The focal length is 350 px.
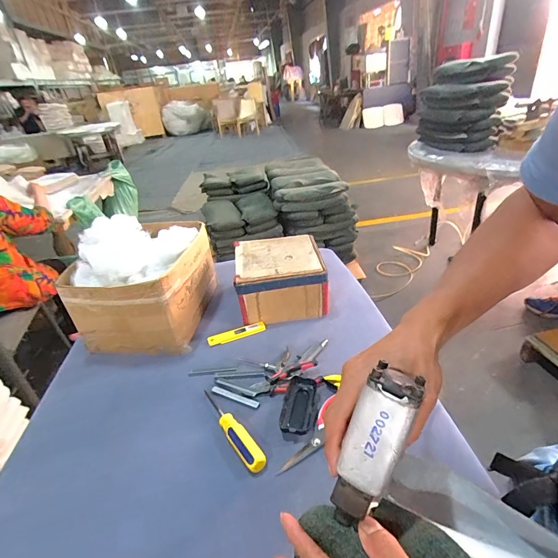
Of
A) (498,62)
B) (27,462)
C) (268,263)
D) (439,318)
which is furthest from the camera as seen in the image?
(498,62)

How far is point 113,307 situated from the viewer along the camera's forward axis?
714 mm

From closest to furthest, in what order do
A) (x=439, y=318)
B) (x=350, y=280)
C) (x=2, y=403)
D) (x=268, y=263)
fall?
1. (x=439, y=318)
2. (x=268, y=263)
3. (x=350, y=280)
4. (x=2, y=403)

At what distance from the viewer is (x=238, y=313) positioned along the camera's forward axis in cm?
92.8

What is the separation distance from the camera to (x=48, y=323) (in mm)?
2111

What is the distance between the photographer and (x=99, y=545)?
49.6cm

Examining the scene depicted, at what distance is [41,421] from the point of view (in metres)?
0.686

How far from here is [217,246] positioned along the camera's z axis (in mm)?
2122

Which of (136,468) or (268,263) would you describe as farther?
(268,263)

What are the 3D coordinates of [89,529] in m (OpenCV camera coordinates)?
(-0.281, 0.371, 0.512)

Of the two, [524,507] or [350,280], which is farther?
[350,280]

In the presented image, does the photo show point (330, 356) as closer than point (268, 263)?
Yes

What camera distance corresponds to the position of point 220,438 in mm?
589

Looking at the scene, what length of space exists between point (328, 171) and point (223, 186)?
2.457 feet

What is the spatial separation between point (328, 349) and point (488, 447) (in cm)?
126.9

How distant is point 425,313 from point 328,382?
0.350 meters

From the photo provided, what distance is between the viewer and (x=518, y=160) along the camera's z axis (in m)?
1.644

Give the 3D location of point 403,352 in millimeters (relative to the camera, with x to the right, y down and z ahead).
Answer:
(112, 66, 311)

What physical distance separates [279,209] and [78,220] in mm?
1201

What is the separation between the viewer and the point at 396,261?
8.290 ft

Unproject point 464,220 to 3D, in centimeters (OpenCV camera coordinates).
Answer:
(134.6, -42.3, 250.7)

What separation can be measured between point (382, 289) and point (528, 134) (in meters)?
1.125

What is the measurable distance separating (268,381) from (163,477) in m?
0.233
